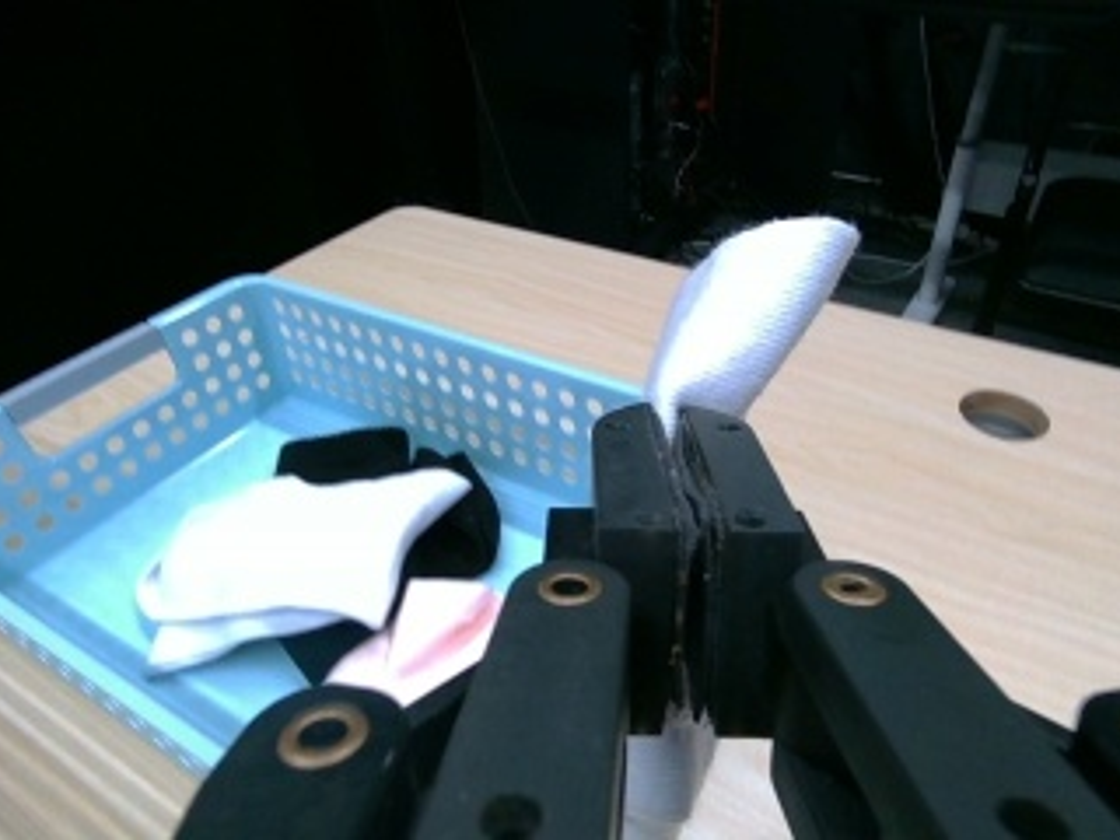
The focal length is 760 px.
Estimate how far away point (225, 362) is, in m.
0.433
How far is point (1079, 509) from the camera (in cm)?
38.7
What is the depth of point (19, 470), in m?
0.352
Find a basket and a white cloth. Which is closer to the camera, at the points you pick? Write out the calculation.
Basket: pixel (33, 516), depth ~ 36.1 cm
White cloth: pixel (274, 565), depth ~ 32.0 cm
Depths: 32.0 < 36.1
Answer: white cloth
